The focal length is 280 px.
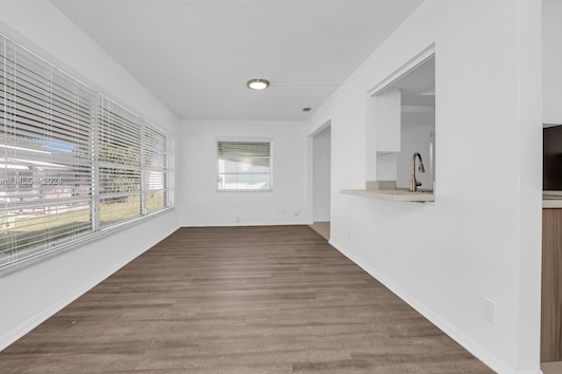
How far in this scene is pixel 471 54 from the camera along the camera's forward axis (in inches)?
74.1

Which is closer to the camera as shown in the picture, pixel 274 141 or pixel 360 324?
pixel 360 324

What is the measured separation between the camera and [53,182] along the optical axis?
2267 mm

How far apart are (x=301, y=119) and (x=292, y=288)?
4781mm

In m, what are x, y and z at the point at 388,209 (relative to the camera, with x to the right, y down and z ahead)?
(1.11, 0.24, 3.01)

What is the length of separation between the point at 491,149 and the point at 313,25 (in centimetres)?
184

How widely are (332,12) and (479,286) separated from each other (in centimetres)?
236

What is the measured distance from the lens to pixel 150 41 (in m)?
2.85

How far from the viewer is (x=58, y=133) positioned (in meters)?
2.33

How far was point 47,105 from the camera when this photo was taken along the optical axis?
2.19m

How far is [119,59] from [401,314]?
4.03 m

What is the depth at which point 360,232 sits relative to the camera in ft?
12.3

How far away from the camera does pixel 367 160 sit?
11.4ft

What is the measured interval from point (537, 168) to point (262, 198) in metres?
5.76

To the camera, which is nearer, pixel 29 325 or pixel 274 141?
pixel 29 325

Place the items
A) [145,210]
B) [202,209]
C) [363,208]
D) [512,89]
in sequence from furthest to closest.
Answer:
[202,209]
[145,210]
[363,208]
[512,89]

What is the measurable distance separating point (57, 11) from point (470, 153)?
3419 mm

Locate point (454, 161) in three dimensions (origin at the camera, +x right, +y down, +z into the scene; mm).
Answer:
(1232, -187, 2067)

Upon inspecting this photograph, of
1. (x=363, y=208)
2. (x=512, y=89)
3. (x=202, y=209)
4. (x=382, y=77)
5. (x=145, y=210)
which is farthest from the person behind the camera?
(x=202, y=209)

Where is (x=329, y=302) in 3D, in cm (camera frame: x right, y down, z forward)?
(43, 105, 260)

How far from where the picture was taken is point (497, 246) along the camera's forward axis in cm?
171

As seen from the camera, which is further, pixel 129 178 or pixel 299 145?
pixel 299 145

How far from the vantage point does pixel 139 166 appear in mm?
4215
